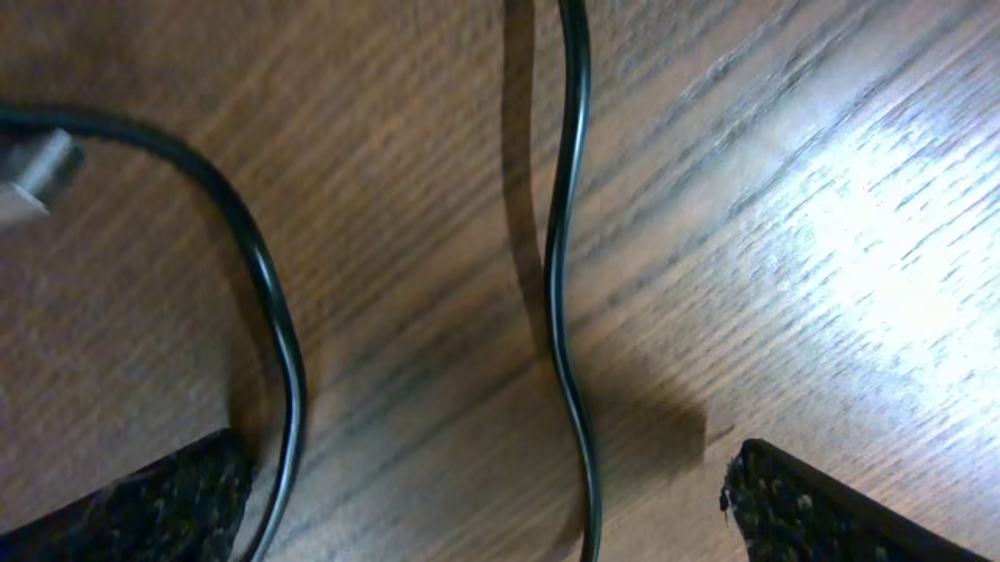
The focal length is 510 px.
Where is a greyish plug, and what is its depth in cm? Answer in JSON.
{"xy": [30, 164], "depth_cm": 7.9}
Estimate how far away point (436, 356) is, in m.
0.095
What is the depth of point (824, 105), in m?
0.084
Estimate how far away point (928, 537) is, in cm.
6.2
